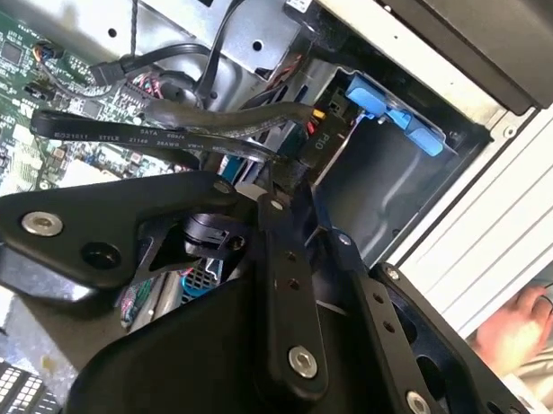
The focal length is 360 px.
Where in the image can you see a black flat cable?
(154,133)

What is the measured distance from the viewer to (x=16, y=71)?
0.820ft

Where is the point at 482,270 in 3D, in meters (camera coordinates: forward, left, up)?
(0.387, -0.226, -0.070)

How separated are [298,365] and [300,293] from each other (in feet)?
0.065

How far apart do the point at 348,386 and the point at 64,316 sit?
0.056 m

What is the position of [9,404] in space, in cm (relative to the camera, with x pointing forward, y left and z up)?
(31.2, 23.4, -17.4)

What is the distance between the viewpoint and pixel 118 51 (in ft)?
0.853

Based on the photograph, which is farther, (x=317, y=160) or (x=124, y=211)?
(x=317, y=160)

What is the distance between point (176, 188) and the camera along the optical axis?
98 mm

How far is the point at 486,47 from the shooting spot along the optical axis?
0.121 meters

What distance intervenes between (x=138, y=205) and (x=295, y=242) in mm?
42

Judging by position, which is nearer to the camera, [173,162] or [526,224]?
[173,162]

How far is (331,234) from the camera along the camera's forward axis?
0.395 ft

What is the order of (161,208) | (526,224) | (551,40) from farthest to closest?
(526,224) → (551,40) → (161,208)

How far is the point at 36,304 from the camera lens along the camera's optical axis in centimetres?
6.4

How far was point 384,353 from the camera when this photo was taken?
0.072 metres

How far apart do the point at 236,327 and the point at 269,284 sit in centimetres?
1.2

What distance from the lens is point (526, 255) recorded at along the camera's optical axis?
38.2 centimetres
